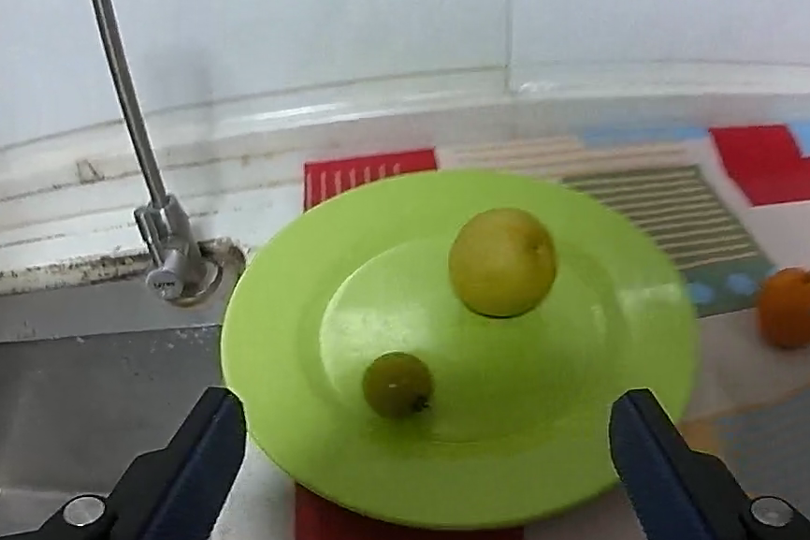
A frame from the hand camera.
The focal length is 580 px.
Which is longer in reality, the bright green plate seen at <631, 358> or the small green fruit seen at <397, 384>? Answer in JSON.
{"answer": "bright green plate"}

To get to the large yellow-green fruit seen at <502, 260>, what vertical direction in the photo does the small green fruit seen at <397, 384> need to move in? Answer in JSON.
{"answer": "up"}

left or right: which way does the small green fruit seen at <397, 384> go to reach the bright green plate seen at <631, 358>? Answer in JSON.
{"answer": "right"}

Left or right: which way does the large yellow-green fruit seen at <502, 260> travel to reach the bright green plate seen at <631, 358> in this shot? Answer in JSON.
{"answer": "right"}

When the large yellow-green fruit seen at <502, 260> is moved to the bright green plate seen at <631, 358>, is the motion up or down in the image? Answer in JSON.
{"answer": "down"}

